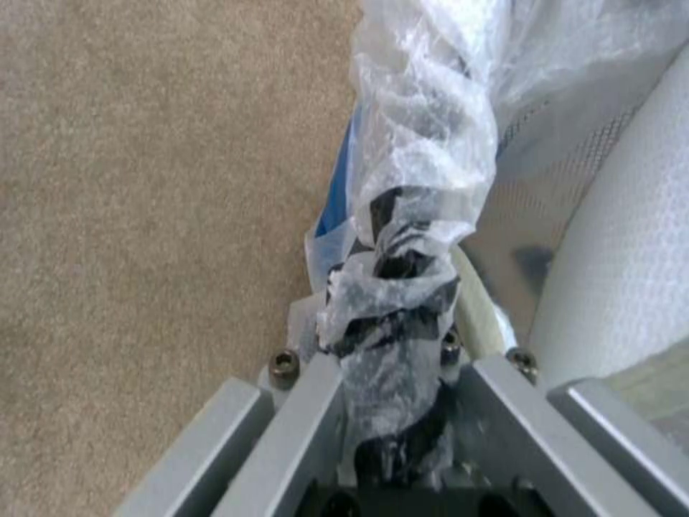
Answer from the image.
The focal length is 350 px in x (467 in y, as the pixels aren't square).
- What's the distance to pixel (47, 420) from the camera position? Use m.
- 0.243 meters.
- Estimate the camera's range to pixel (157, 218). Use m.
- 0.295 meters.
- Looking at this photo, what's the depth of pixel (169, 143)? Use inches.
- 12.3 inches.
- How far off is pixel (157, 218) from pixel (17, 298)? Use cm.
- 10.2 centimeters.
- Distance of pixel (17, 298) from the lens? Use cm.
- 25.1 centimeters.
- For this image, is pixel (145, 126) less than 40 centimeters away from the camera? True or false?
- True.
